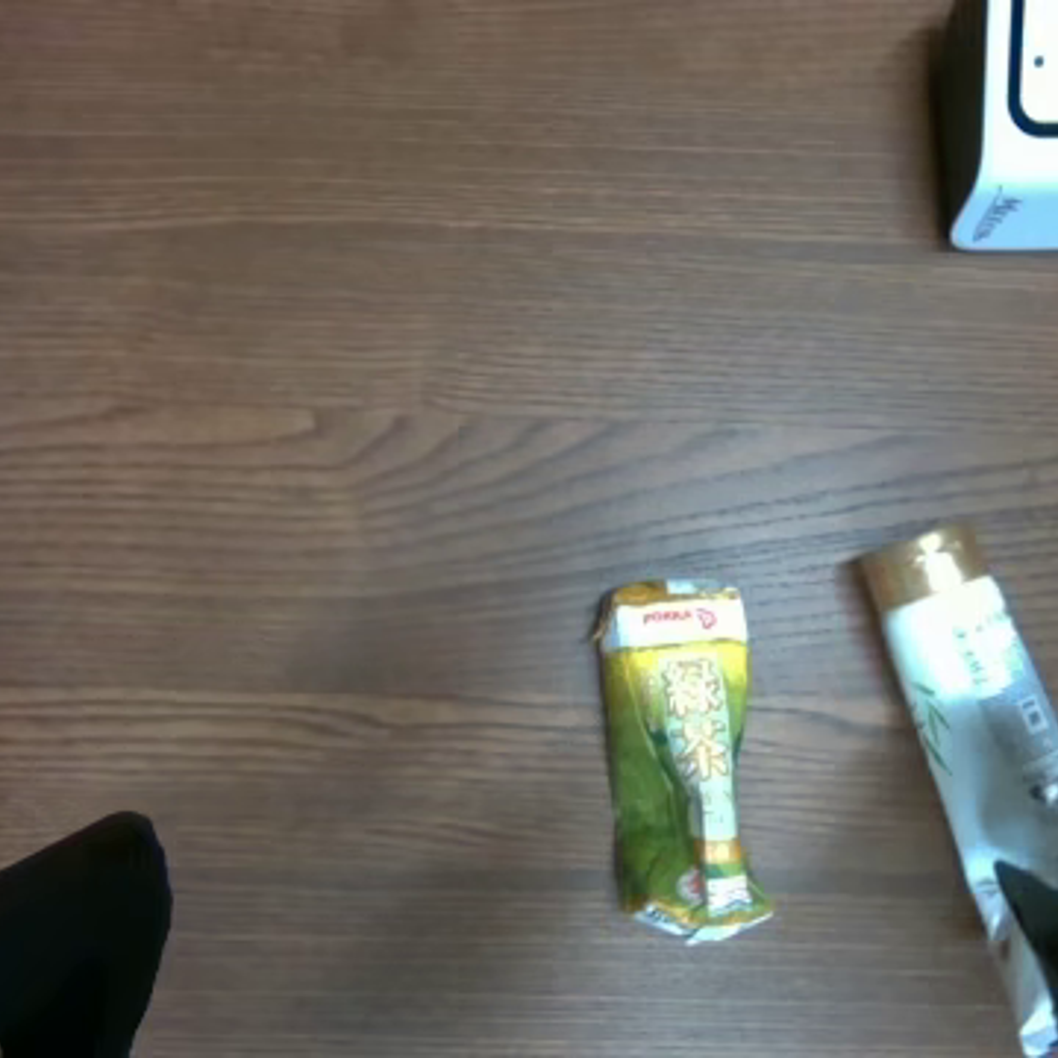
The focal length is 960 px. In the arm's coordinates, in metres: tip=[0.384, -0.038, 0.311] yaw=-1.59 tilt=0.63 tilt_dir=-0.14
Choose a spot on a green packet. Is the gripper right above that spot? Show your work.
Green packet: at (677, 648)
Spot straight below the gripper: (581, 735)
Offset right in the image ~ 0.035 m
Offset up in the image ~ 0.036 m
Image right, in the arm's axes = (cos(yaw), sin(yaw)) = (cos(-1.59), sin(-1.59)) = (-0.019, -1.000)
Image up, in the arm's axes = (-sin(yaw), cos(yaw)) = (1.000, -0.019)
Move = offset right * image right + offset up * image up = 0.035 * (-0.019, -1.000) + 0.036 * (1.000, -0.019) = (0.035, -0.036) m
Goal = tip + move = (0.384, -0.038) + (0.035, -0.036) = (0.419, -0.074) m
Distance to move = sqrt(0.035**2 + (-0.036)**2) = 0.050 m
Lined up (within 0.02 m)? 0.050 >= 0.02, so no
